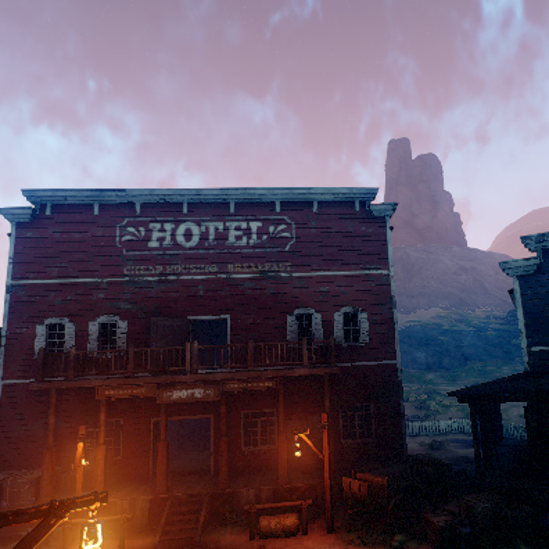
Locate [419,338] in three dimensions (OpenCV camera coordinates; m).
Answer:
(19.34, 8.65, 56.37)

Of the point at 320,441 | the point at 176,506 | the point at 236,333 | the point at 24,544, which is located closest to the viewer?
the point at 24,544

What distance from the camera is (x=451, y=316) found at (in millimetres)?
63655

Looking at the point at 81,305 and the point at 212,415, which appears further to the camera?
the point at 81,305

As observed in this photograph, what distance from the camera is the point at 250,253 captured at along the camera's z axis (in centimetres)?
1987

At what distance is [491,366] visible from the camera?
47196mm

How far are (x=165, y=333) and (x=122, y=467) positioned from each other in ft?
17.8

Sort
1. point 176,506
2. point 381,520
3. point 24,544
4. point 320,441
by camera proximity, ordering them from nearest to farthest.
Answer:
point 24,544 < point 381,520 < point 176,506 < point 320,441

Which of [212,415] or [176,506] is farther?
[212,415]

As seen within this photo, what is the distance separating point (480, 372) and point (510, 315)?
18.4 m

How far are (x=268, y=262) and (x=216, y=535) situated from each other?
34.8 feet

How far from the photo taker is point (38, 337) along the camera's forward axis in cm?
1937

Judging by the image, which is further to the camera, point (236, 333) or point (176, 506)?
point (236, 333)

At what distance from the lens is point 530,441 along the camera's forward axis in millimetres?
12614

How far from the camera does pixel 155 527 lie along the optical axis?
48.0 feet

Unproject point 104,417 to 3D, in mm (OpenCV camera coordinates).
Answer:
(-5612, 4912, 15870)

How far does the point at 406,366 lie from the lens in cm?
5078

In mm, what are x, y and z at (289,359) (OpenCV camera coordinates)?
(695, 3631, 18638)

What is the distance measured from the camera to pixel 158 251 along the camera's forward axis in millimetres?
20066

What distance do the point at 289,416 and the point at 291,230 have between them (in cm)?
801

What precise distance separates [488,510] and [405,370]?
40.8m

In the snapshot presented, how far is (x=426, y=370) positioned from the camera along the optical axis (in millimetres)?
49531

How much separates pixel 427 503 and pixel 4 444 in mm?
16016
